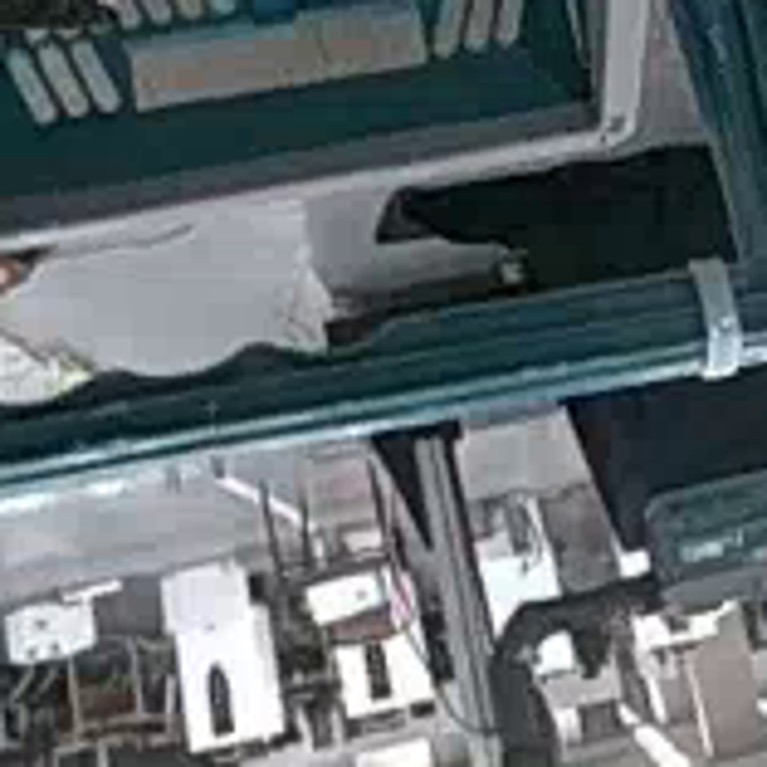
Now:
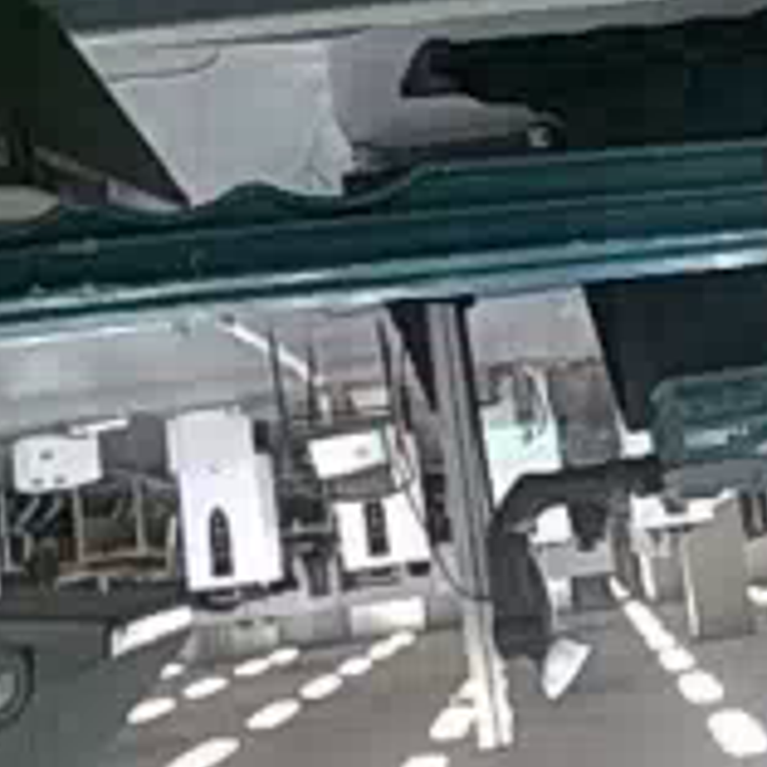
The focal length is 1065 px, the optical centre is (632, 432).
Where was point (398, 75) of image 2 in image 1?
[373, 223]
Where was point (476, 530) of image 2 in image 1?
[478, 664]
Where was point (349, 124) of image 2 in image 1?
[328, 274]
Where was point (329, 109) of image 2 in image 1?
[308, 261]
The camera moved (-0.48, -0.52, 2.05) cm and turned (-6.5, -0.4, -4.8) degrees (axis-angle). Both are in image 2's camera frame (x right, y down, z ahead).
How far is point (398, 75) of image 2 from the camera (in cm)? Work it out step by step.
Same point in image 1: (373, 223)
Lens distortion: small
Corrected for the turn = (373, 223) rotated by (6.5, 0.4, 4.8) degrees = (397, 73)
Parallax in y = 73 - 75 = -2 px, too small to triangulate
Estimated depth ≈ 237.6 cm
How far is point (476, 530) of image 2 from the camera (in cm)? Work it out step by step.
Same point in image 1: (478, 664)
Lens distortion: small
Corrected for the turn = (478, 664) rotated by (6.5, 0.4, 4.8) degrees = (475, 527)
Parallax in y = 527 - 530 = -3 px, too small to triangulate
Estimated depth ≈ 280.0 cm
